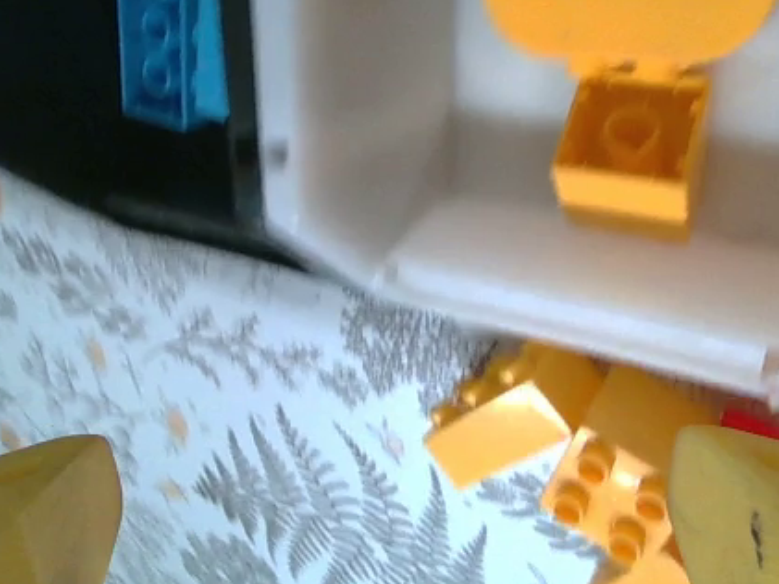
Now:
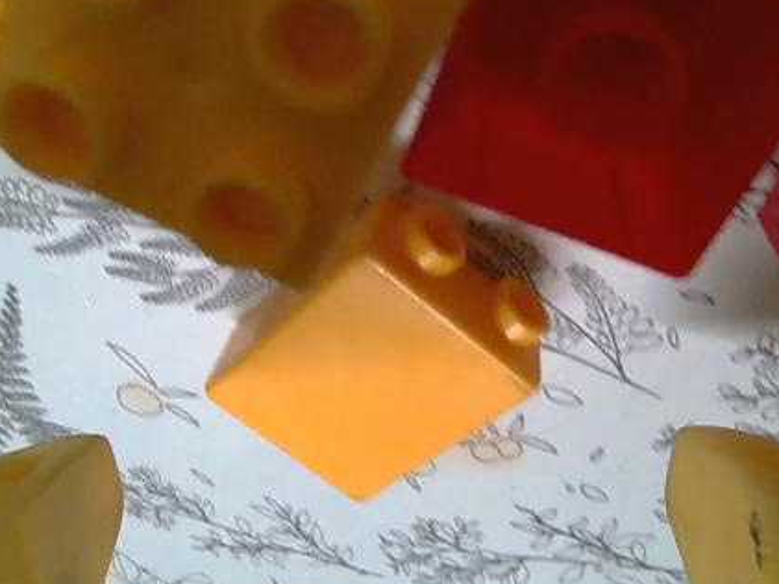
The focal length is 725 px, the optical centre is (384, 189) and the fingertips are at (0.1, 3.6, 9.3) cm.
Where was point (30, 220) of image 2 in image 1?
[501, 498]
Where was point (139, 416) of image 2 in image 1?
out of view
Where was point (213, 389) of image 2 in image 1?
out of view
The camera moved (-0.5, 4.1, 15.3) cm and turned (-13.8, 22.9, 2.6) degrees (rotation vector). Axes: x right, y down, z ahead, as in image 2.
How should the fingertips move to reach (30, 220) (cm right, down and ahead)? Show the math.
Same point in image 1: (501, 498)
Lens distortion: small
With the camera's turn undone = (501, 498) rotated by (13.8, -22.9, -2.6) degrees = (217, 310)
Shift in x = 217 - 30 = 187 px
Pixels from centre = 217 - 384 = -167 px
Depth = (focal length · move right - pixels from centre · move ahead) / shift = (725 · (-0.5) - (-167) · 15.3) / 187 = (-362.5 - (-2555.1)) / 187 = 2192.6 / 187 = 11.7 cm
Right of the camera = (x - centre x) · depth / focal length = (30 - 384) · 11.7 / 725 = -5.7 cm
Down from the camera = (y - centre y) · depth / focal length = (220 - 189) · 11.7 / 725 = 0.5 cm
Offset = (right, down, depth) - fingertips = (-5.7, 0.5, 11.7) - (0.1, 3.6, 9.3) = (-5.8, -3.1, 2.4) cm
Would the fingertips close on that exact spot? no
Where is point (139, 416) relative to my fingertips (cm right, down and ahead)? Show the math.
Same point in image 1: out of view, so can't triangulate
Estimated depth ≈ 13.5 cm
Right of the camera = (x - centre x) · depth / focal length = (139 - 384) · 13.5 / 725 = -4.6 cm
Down from the camera = (y - centre y) · depth / focal length = (416 - 189) · 13.5 / 725 = 4.2 cm
Offset = (right, down, depth) - fingertips = (-4.6, 4.2, 13.5) - (0.1, 3.6, 9.3) = (-4.7, 0.6, 4.2) cm
Would the fingertips close on that exact spot? no
